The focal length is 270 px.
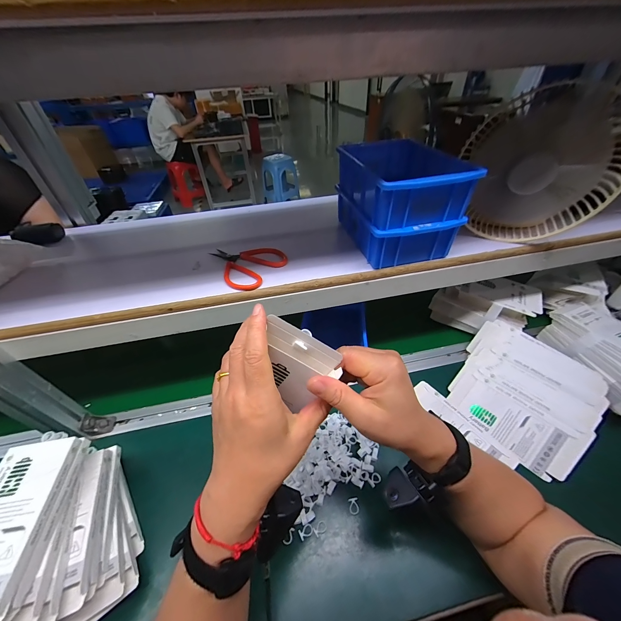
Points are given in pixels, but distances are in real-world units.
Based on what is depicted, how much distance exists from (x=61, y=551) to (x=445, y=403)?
53.6 centimetres

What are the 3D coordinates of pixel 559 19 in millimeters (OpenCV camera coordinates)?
(213, -249, 227)

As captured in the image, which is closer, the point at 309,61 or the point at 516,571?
the point at 309,61

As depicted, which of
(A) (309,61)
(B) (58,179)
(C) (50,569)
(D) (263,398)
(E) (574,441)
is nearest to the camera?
(D) (263,398)

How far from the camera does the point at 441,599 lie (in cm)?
30.3

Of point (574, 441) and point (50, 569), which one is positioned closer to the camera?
point (50, 569)

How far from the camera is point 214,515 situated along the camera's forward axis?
203mm

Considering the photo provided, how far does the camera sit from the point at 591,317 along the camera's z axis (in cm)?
46.9

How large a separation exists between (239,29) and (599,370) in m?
0.653

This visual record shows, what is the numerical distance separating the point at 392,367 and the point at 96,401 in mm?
801

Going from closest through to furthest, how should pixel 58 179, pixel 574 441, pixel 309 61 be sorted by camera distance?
pixel 309 61 → pixel 574 441 → pixel 58 179

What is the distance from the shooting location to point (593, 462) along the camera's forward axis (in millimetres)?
552

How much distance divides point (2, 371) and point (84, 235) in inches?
11.67

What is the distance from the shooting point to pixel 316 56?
22.5 cm

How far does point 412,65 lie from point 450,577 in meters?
0.554

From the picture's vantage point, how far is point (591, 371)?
43.6cm

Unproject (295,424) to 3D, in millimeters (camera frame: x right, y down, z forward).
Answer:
(-13, 98, 227)

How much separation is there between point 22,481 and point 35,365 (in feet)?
1.420

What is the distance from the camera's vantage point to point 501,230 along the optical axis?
0.446 metres

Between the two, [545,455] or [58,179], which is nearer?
[545,455]

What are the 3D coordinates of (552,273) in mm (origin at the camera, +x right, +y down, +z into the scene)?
(508, -78, 557)

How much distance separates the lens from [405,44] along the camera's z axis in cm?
22.6

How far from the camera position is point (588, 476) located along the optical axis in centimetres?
56.7
